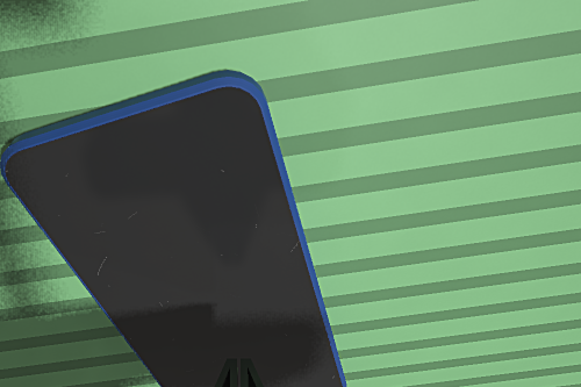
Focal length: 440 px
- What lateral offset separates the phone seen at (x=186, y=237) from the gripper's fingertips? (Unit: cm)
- Left: 1.6 cm
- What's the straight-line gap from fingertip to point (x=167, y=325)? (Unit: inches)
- 1.6 in
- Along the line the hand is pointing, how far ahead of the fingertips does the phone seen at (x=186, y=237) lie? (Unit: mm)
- 28 mm
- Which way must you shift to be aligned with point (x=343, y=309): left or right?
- Right
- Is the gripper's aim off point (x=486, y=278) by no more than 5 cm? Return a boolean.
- False
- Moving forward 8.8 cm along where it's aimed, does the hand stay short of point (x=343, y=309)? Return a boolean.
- False
